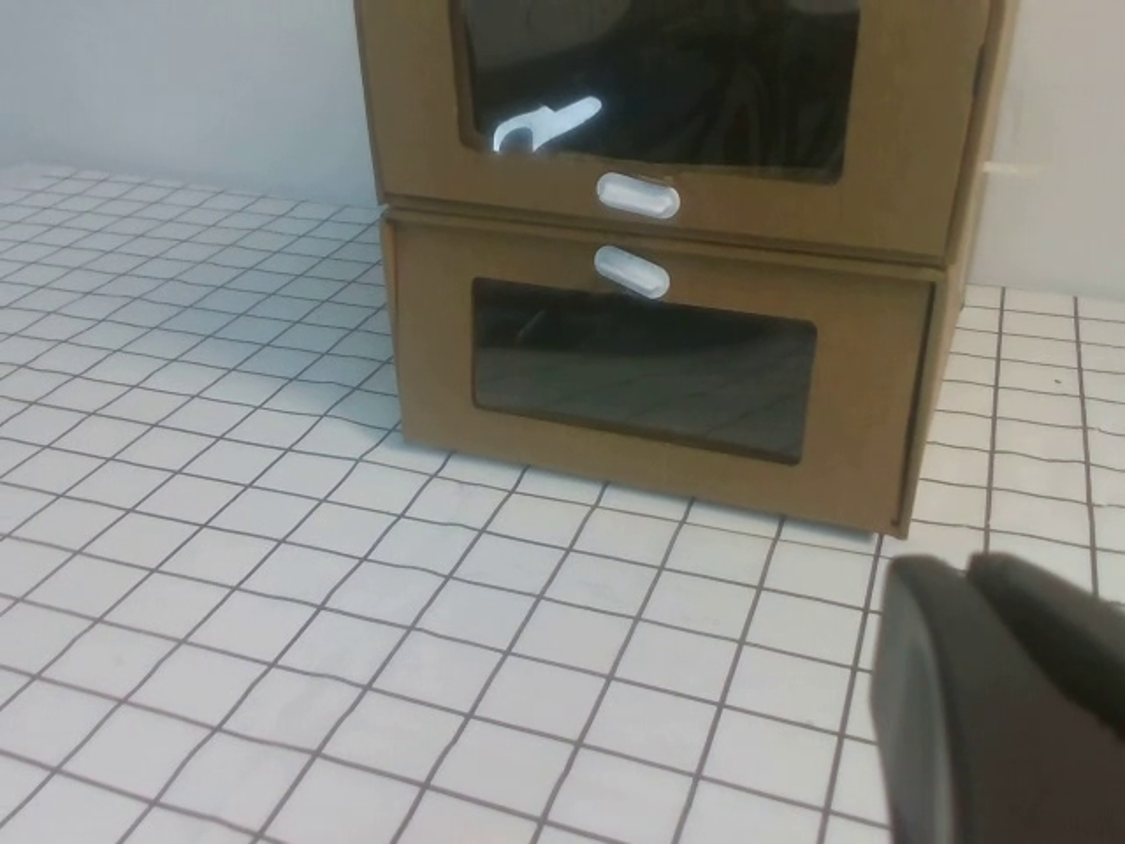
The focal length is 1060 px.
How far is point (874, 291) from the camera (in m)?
0.469
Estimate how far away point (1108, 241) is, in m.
0.750
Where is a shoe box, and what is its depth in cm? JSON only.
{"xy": [916, 108], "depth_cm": 41.8}
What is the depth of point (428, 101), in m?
0.512
